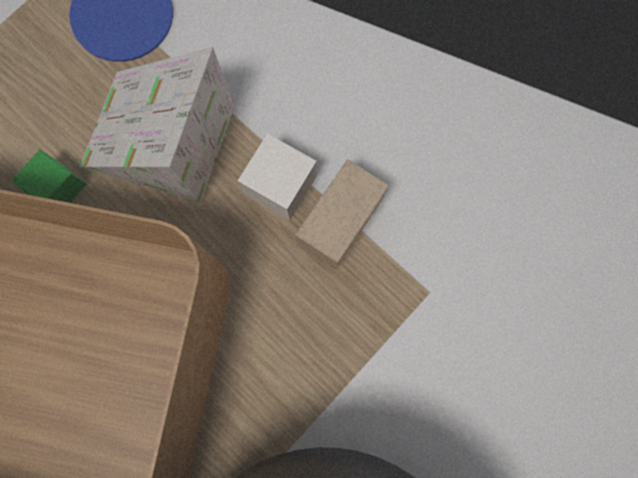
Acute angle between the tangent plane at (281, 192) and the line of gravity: 90°
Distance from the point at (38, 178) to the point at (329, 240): 22.9cm
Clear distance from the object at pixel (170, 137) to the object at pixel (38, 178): 0.8cm
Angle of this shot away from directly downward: 10°
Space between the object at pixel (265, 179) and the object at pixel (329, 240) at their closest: 1.6cm
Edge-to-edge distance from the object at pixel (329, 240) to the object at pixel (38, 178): 18.1cm
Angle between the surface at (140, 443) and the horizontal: 0°
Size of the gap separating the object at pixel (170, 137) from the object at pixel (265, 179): 3.3cm
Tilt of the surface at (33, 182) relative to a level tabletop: 0°
